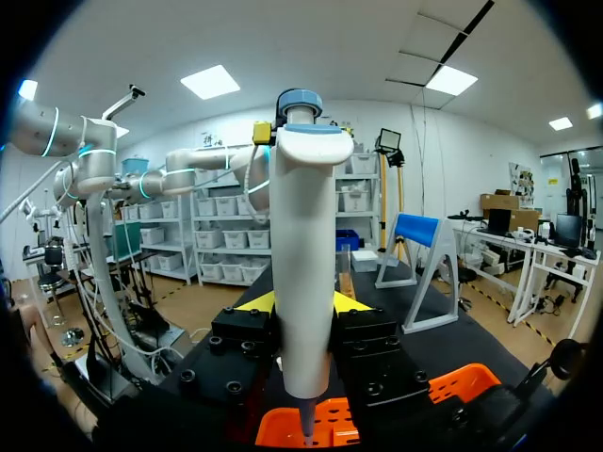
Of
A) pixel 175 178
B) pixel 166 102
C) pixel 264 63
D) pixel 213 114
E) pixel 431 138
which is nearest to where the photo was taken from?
pixel 175 178

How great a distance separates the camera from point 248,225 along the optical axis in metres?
2.717

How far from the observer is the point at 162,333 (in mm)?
821

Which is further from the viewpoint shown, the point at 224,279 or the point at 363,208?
the point at 224,279

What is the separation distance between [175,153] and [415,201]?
2835 millimetres

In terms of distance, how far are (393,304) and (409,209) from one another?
2.414m

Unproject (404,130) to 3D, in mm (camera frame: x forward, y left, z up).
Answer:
(2497, -1482, 1343)

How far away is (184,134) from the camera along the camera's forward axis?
2.819 meters

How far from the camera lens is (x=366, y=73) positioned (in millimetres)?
1851

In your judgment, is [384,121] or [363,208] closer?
[363,208]

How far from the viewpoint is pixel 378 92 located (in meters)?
2.266

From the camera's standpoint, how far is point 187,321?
1513mm

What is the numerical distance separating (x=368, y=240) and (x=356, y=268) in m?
1.934

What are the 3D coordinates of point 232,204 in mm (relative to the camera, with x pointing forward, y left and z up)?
(2272, 880, 183)

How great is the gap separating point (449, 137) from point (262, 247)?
3.341 m

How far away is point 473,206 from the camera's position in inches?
96.77

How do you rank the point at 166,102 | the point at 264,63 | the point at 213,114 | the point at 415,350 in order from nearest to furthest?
the point at 415,350, the point at 264,63, the point at 166,102, the point at 213,114

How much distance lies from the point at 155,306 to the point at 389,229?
3166 millimetres

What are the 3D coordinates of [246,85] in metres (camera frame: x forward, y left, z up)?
(2.071, 0.770, 1.753)

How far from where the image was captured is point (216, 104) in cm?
243.8

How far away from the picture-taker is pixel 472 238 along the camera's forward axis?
7.705 feet

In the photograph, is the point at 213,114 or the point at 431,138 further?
the point at 213,114

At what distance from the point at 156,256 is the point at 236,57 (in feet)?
10.033
